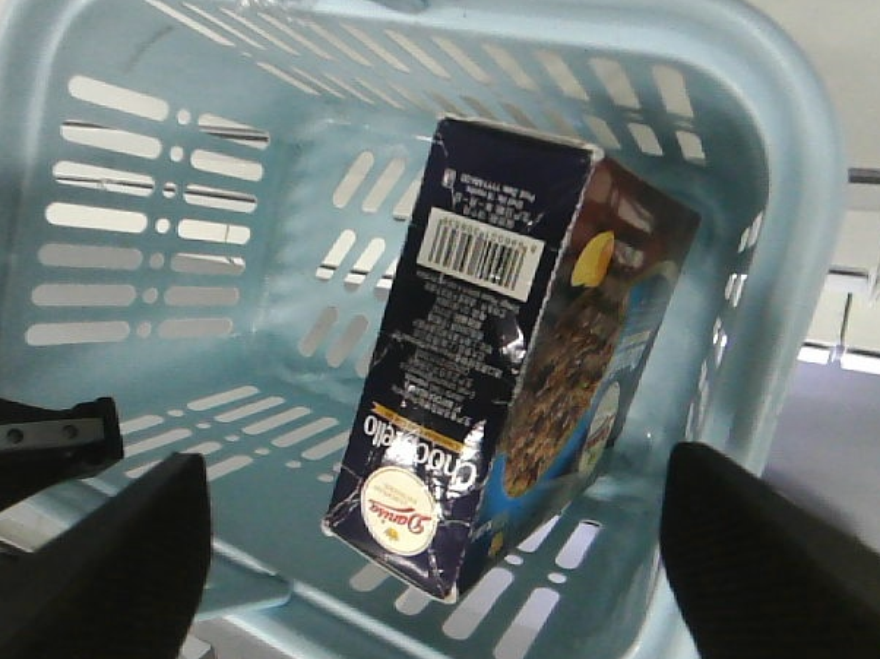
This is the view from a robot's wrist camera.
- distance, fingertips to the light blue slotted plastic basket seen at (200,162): 10.5 inches
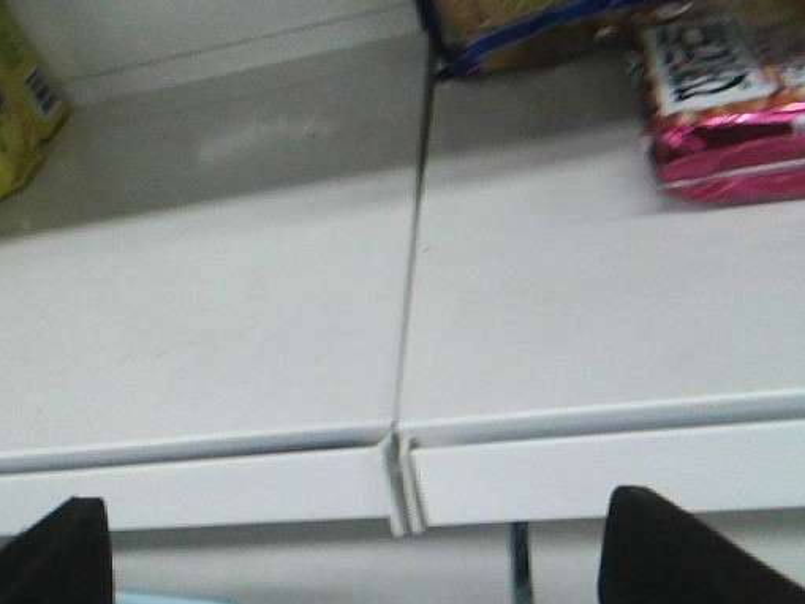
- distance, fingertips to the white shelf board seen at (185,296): 10.0 inches
